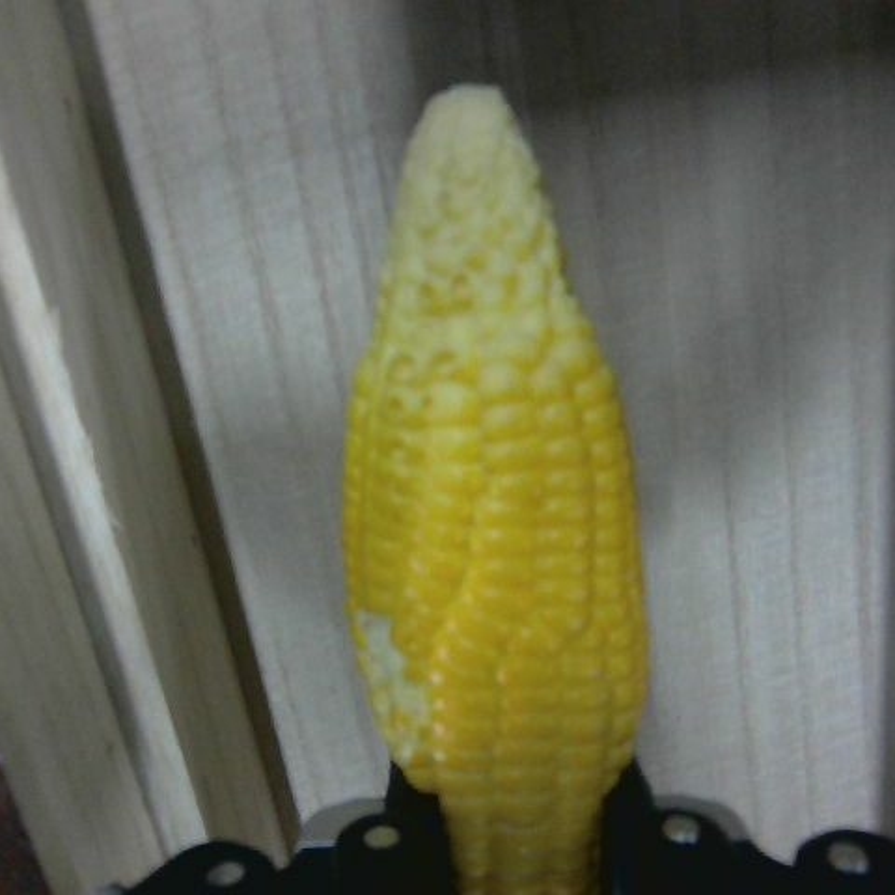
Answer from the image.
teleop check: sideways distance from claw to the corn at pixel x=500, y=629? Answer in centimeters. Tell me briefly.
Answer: From here, 0.4 centimeters to the left.
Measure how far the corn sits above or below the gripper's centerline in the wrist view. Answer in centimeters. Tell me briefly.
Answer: 3.9 centimeters up in the wrist view.
